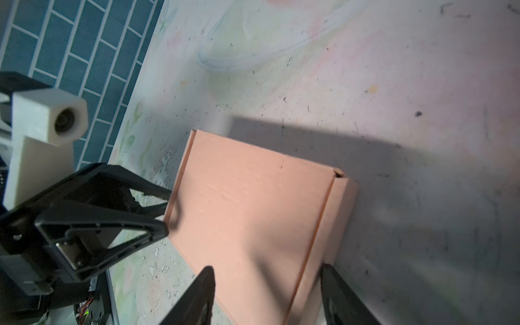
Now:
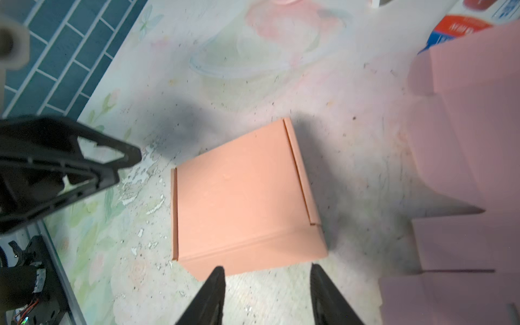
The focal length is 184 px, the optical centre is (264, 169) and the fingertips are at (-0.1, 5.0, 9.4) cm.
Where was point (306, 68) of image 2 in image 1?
[332, 37]
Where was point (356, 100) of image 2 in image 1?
[420, 79]
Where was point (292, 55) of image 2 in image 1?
[312, 20]
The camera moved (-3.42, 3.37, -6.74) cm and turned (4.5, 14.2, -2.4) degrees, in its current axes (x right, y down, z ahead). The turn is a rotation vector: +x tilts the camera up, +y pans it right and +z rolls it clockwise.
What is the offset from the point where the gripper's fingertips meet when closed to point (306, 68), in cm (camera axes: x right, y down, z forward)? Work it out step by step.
Same point in image 1: (332, 37)
Lens distortion: small
With the camera's turn undone = (332, 37) rotated by (-4.5, -14.2, 2.4) degrees = (286, 66)
Disparity in x = 286 - 306 = -20 px
Pixels from centre = 286 - 264 = 22 px
Depth = (focal length * move right - pixels from centre * move ahead) / disparity = (184 * (-3.42) - 22 * (-6.74)) / (-20) = (-629.28 - (-148.28)) / (-20) = -481 / (-20) = 24.1 cm
Right of the camera ~ 5.5 cm
Down from the camera ~ -12.5 cm
From the fingertips = (right, down, depth) - fingertips = (5.5, -12.5, 24.1) - (-0.1, 5.0, 9.4) = (5.6, -17.5, 14.7) cm
Between the fingers? no
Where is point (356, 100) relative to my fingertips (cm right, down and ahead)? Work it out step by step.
Same point in image 1: (420, 79)
Lens distortion: small, but non-square pixels can throw off triangulation
Estimated depth ~ 20.4 cm
Right of the camera ~ 10.2 cm
Down from the camera ~ -7.3 cm
From the fingertips = (right, down, depth) - fingertips = (10.2, -7.3, 20.4) - (-0.1, 5.0, 9.4) = (10.3, -12.3, 11.0) cm
Between the fingers? no
